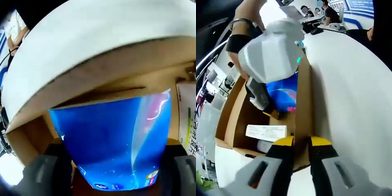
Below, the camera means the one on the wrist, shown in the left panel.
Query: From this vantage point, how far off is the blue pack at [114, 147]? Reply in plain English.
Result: About 57 mm from the camera.
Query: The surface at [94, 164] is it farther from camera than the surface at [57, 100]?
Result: Nope
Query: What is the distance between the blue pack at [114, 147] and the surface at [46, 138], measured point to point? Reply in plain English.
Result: approx 133 mm
